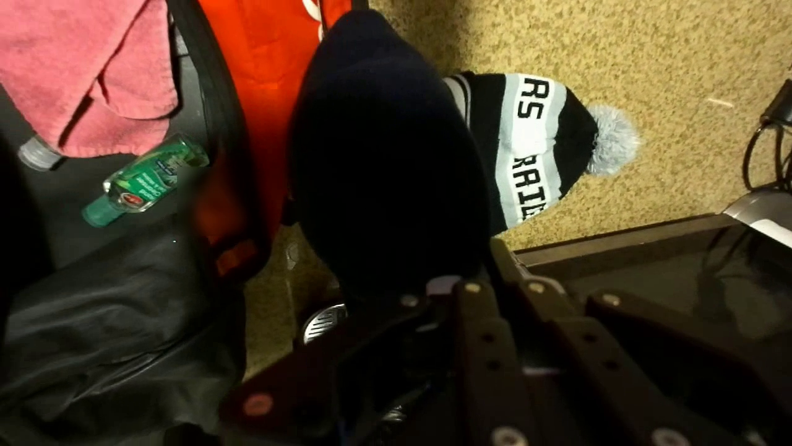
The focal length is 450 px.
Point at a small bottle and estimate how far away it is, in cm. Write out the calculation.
Location: (138, 184)
Opposite edges: (86, 220), (199, 145)
Apparent size = √((199 - 86)² + (220 - 145)²) = 136 px
Actual size ≈ 12.0 cm
Distance = focal length × actual size / apparent size = 450 × 12.0 / 136 = 39.7 cm
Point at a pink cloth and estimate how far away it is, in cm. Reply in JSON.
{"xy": [86, 72], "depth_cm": 31.3}
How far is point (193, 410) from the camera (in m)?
0.482
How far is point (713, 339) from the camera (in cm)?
10.4
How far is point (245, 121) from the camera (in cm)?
35.0
